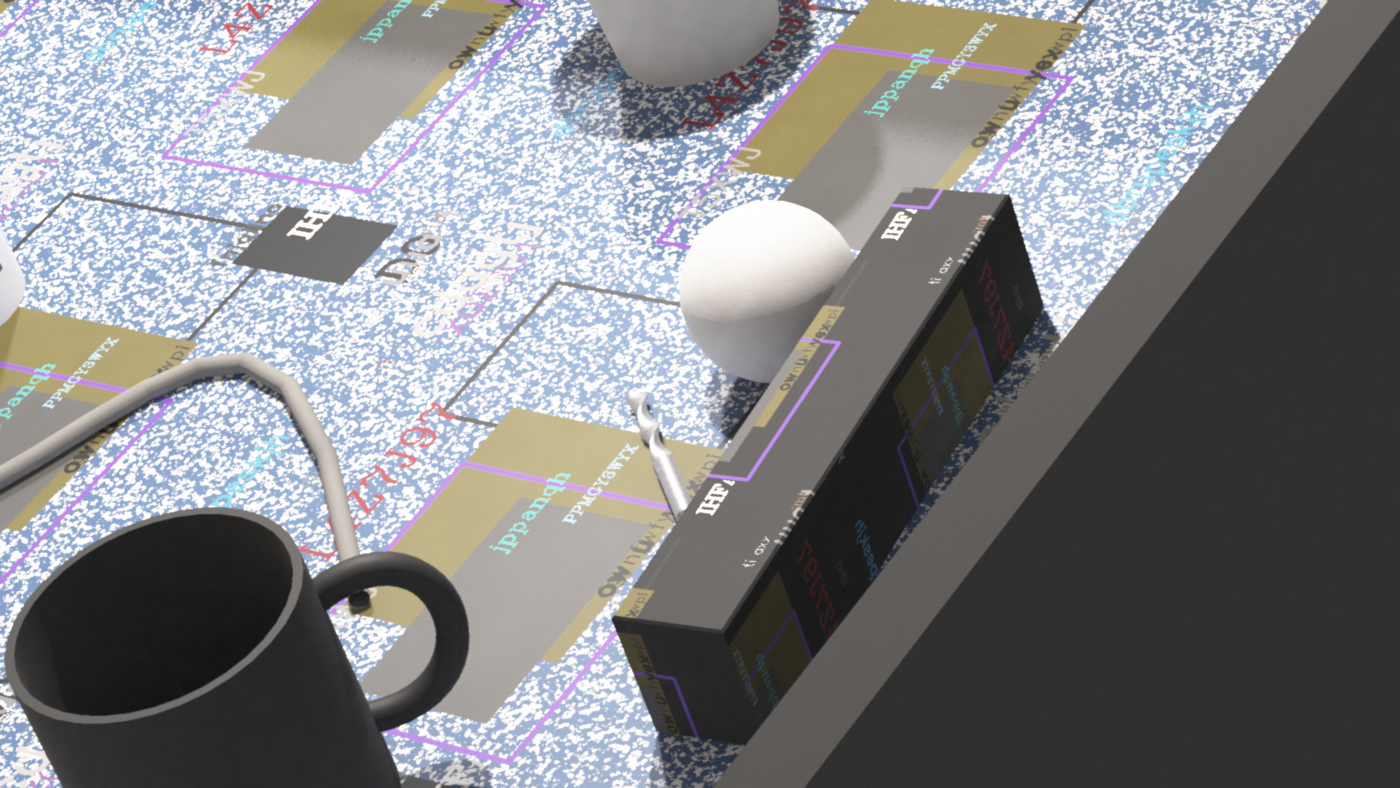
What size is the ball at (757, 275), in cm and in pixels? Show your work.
Physical size ≈ 5.4 cm
Opposite edges: (704, 353), (803, 208)
Size in the image = √((803 − 704)² + (353 − 208)²) = 176 px
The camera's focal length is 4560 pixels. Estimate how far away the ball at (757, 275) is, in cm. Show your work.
Distance = focal length × physical size / size in the image = 4560 × 5.4 / 176 = 139.9 cm
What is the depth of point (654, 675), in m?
1.301
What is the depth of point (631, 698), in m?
1.335
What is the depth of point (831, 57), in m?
1.569
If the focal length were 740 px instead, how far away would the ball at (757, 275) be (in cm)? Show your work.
Distance = focal length × physical size / size in the image = 740 × 5.4 / 176 = 22.7 cm
